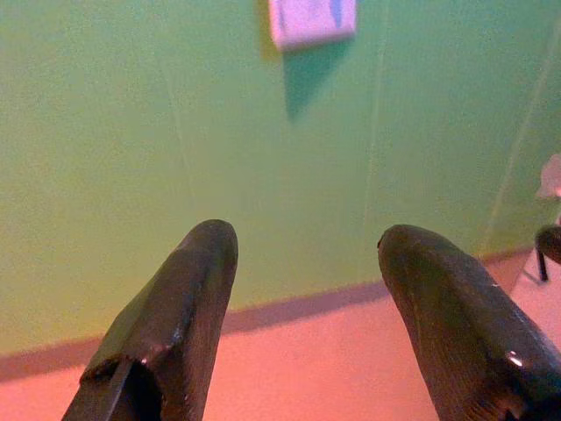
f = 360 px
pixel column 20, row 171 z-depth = 7.8 in
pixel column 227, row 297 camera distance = 3.6 in
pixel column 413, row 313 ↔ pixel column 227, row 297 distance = 1.8 in
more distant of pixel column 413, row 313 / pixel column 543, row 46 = Pixel column 543, row 46
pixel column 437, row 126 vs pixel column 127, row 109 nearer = Pixel column 127, row 109
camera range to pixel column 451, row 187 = 11.2 in
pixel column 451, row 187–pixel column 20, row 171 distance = 11.6 in
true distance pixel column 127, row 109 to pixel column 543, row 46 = 10.4 in
